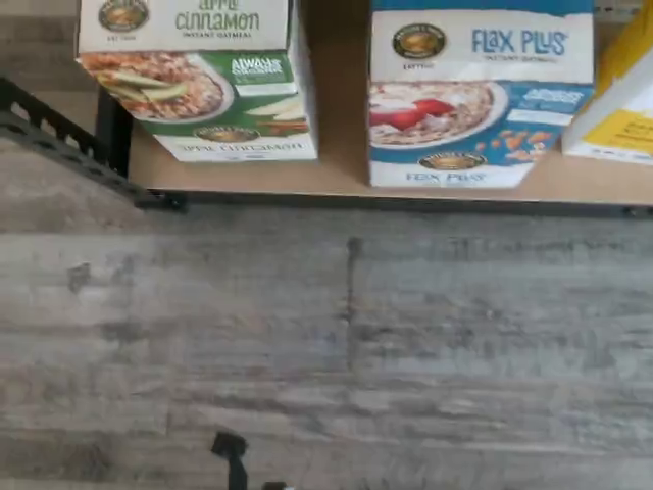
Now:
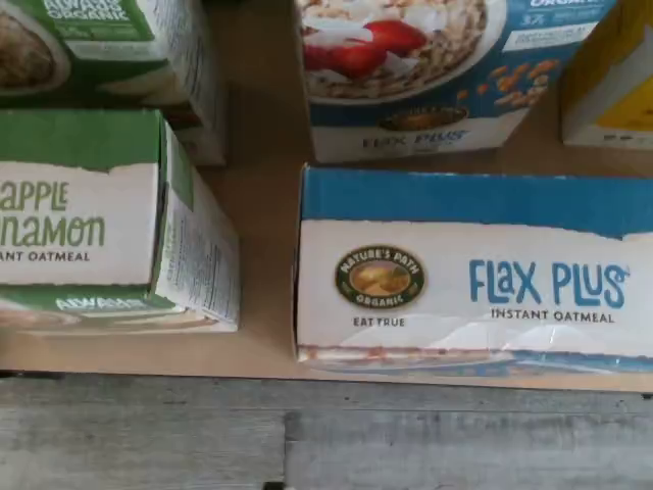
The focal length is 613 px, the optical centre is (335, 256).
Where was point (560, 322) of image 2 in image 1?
[525, 62]
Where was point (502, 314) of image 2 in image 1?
[491, 58]
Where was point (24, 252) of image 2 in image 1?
[215, 33]
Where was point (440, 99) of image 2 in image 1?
out of view
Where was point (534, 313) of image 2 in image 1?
[510, 58]
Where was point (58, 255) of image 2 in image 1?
[234, 34]
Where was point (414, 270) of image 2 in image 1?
[439, 36]
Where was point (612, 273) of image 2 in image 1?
[557, 36]
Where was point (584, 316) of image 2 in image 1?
[539, 59]
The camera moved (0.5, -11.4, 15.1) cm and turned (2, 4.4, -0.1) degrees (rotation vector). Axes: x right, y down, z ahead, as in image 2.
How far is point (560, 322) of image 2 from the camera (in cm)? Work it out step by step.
Same point in image 1: (525, 62)
Lens distortion: small
Without the rotation = (525, 62) rotated by (-2, -4.4, 0.1) degrees = (473, 89)
Shift in y = 89 − 322 = -233 px
Pixels from centre = 89 − 256 = -167 px
Depth = (focal length × move down − pixels from centre × move ahead) ÷ shift = (613 × (-11.4) − (-167) × 15.1) ÷ (-233) = (-6988.2 − (-2521.7)) ÷ (-233) = -4466.5 ÷ (-233) = 19.2 cm
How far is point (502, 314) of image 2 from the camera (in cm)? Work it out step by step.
Same point in image 1: (491, 58)
Lens distortion: small
Without the rotation = (491, 58) rotated by (-2, -4.4, 0.1) degrees = (441, 85)
Shift in y = 85 − 314 = -229 px
Pixels from centre = 85 − 256 = -171 px
Depth = (focal length × move down − pixels from centre × move ahead) ÷ shift = (613 × (-11.4) − (-171) × 15.1) ÷ (-229) = (-6988.2 − (-2582.1)) ÷ (-229) = -4406.1 ÷ (-229) = 19.2 cm
